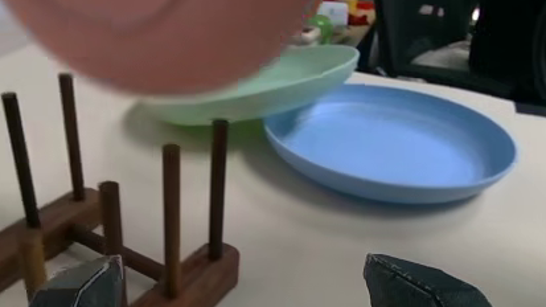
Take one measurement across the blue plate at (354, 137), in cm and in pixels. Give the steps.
True size ≈ 18.2 cm
Edges: (266, 120), (511, 169)
Size in the image = sqrt((511 - 266)^2 + (169 - 120)^2) = 250 px
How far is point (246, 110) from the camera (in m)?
0.40
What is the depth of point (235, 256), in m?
0.29
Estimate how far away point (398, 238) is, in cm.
33.2
